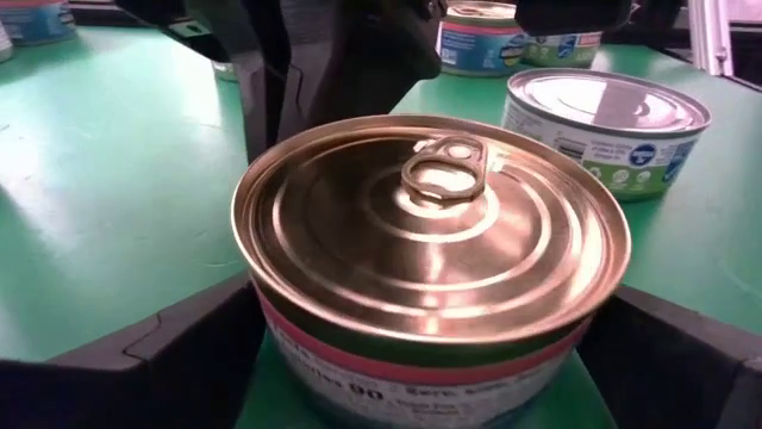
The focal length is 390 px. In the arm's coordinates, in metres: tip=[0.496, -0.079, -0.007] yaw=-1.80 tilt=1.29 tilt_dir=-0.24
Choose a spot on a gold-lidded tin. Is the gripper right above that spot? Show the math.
Gold-lidded tin: at (431, 232)
Spot straight below the gripper: (419, 285)
Gap right in the image ~ 0.000 m
Gap up in the image ~ -0.011 m, ignoring height (the point only appears above the landing spot because of the viewpoint)
Image right, in the arm's axes = (cos(yaw), sin(yaw)) = (cos(-1.80), sin(-1.80)) = (-0.227, -0.974)
Image up, in the arm's axes = (-sin(yaw), cos(yaw)) = (0.974, -0.227)
Move = gap right * image right + gap up * image up = 0.000 * (-0.227, -0.974) + (-0.011) * (0.974, -0.227) = (-0.011, 0.002) m
Target = tip + move = (0.496, -0.079) + (-0.011, 0.002) = (0.485, -0.077) m
Length of the move = sqrt((-0.011)**2 + 0.002**2) = 0.011 m
Lined up (within 0.02 m)? 0.011 < 0.02, so yes
